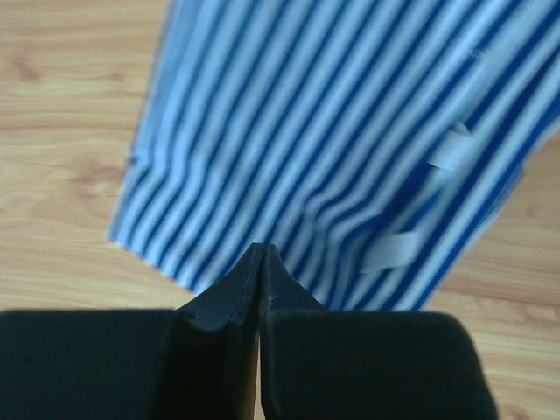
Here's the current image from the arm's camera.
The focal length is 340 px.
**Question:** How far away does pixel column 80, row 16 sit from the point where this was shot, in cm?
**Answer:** 16.4

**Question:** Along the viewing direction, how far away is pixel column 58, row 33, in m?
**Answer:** 0.169

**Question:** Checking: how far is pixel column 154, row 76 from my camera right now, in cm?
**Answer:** 16.3

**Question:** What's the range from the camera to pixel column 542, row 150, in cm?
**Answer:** 12.9

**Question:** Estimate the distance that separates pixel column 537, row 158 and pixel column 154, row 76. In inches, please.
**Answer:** 6.7

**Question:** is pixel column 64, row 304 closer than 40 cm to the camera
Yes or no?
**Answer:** yes

